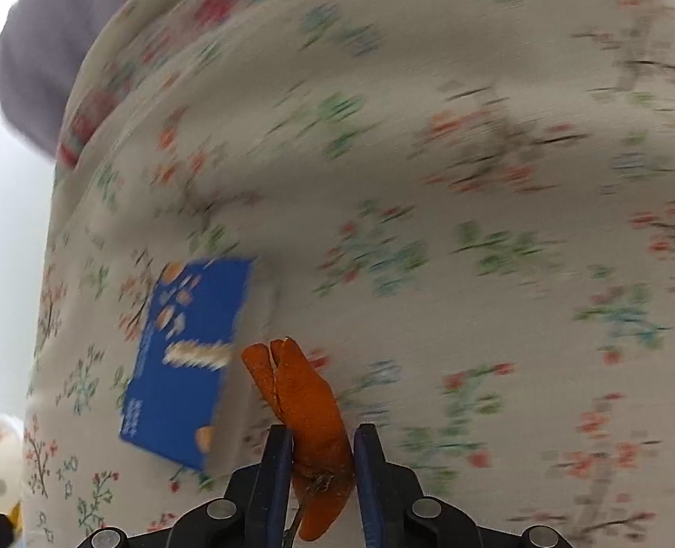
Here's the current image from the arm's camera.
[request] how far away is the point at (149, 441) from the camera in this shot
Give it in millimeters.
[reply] 138 mm
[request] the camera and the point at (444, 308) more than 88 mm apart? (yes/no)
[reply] Yes
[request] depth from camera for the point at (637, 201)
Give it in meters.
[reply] 0.115 m
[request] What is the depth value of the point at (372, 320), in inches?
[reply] 6.2 in
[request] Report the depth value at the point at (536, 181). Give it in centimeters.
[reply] 11.7 cm
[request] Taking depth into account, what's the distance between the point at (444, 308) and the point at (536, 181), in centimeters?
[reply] 6.3 cm
